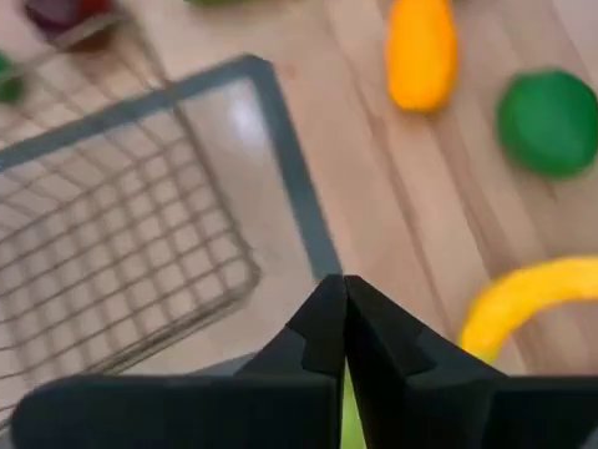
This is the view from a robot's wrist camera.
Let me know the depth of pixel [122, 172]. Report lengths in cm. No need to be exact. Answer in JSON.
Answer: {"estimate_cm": 39}
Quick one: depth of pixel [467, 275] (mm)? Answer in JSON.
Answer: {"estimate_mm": 317}
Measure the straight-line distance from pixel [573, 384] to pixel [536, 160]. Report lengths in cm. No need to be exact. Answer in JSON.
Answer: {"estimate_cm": 30}
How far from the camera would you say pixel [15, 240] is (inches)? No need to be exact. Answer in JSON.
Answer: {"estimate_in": 15}
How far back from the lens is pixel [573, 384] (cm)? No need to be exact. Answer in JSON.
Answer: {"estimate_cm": 3}
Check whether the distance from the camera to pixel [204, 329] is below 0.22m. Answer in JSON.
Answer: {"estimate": false}
